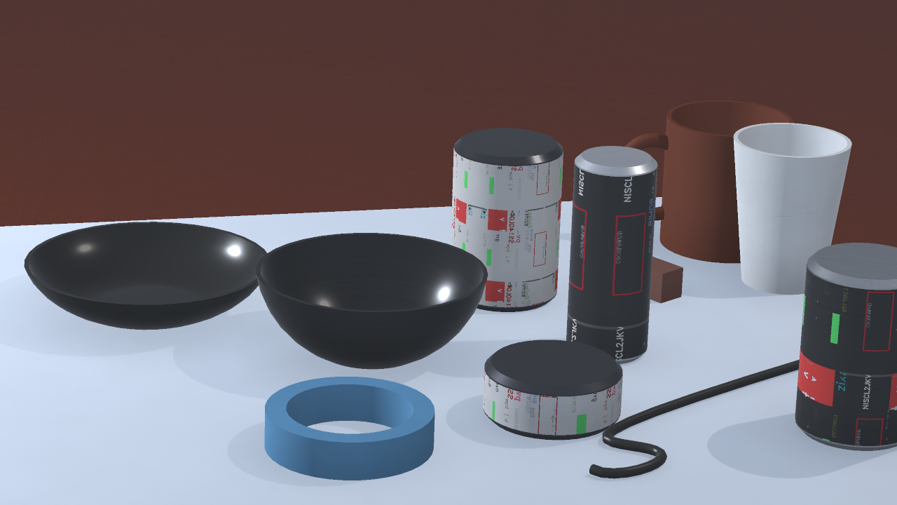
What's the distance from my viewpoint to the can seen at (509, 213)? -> 1.86 m
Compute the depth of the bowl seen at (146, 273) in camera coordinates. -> 1.92 m
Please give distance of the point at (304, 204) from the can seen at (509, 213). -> 2.71 m
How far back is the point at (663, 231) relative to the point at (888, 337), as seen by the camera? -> 0.37 m
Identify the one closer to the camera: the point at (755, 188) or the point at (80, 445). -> The point at (80, 445)
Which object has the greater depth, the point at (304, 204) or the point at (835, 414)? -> The point at (304, 204)
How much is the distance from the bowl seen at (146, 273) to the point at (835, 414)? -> 0.51 m
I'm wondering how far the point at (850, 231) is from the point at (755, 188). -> 2.63 m
